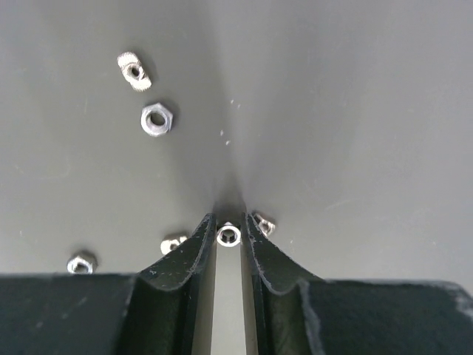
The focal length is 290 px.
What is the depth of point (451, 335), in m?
0.030
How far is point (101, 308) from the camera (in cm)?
3.1
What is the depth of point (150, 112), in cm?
12.7
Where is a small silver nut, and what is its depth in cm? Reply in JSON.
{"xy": [155, 112], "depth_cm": 12.9}
